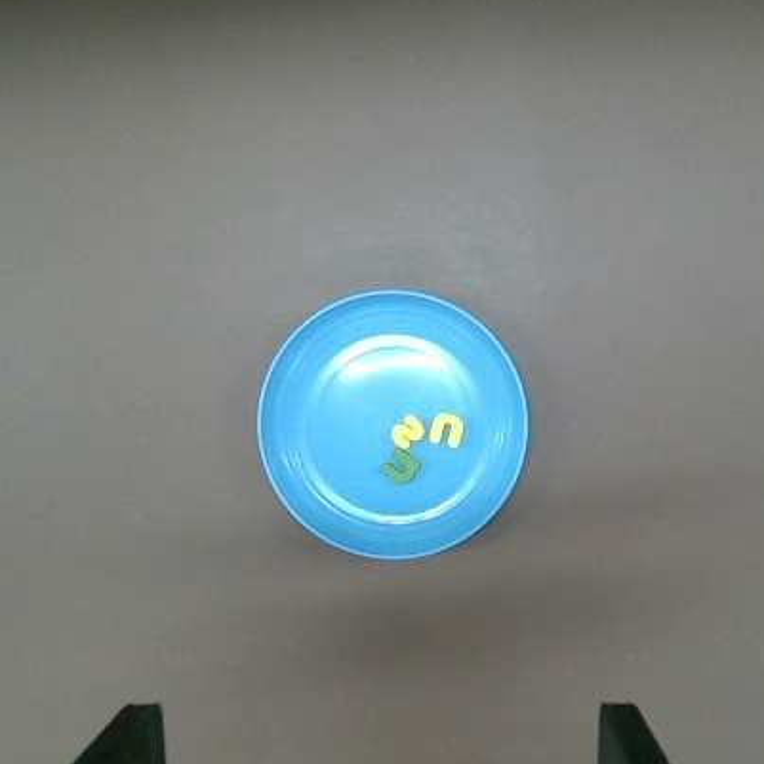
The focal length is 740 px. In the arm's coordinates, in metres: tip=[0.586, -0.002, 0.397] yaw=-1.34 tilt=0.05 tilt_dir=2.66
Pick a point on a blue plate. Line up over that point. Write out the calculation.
Blue plate: at (393, 399)
Where the gripper would land: (434, 457)
Error right in the picture ≈ -0.031 m
Error up in the picture ≈ 0.044 m
Picture right, in the arm's axes = (cos(yaw), sin(yaw)) = (cos(-1.34), sin(-1.34)) = (0.229, -0.973)
Picture up, in the arm's axes = (-sin(yaw), cos(yaw)) = (0.973, 0.229)
Move = error right * picture right + error up * picture up = -0.031 * (0.229, -0.973) + 0.044 * (0.973, 0.229) = (0.036, 0.040) m
Target = tip + move = (0.586, -0.002) + (0.036, 0.040) = (0.622, 0.038) m
Length of the move = sqrt(0.036^2 + 0.040^2) = 0.054 m
Lined up before moving (within 0.02 m)? 0.054 >= 0.02, so no
